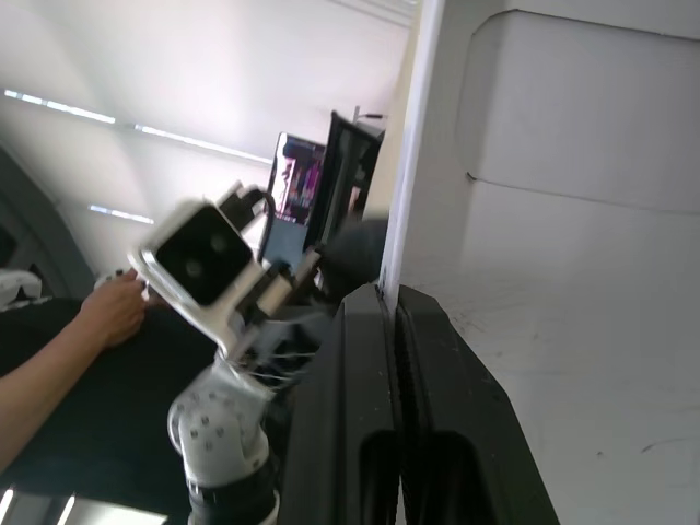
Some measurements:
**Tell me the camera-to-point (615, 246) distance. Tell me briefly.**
Around 120 mm.

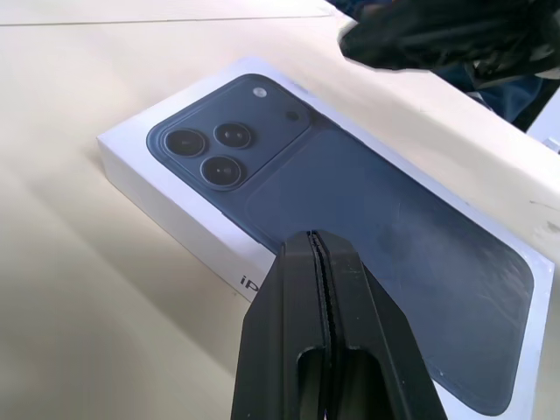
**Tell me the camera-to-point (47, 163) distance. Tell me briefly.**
Around 144 mm.

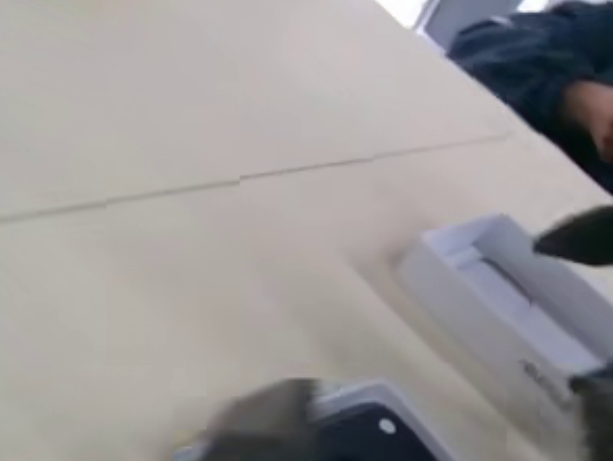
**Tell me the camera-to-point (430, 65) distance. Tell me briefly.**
Around 686 mm.

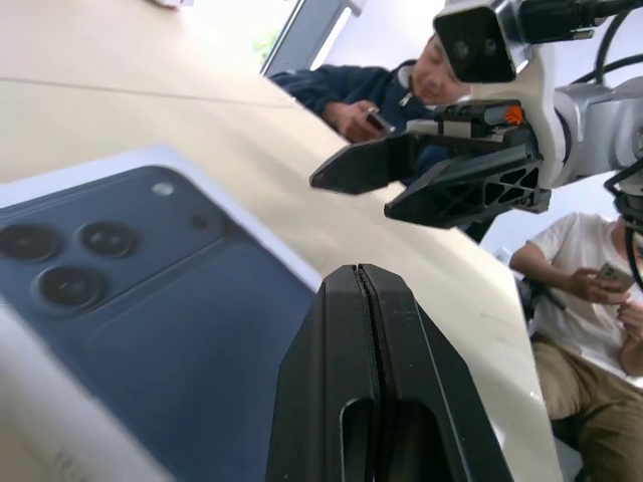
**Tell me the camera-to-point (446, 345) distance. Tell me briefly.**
Around 69 mm.

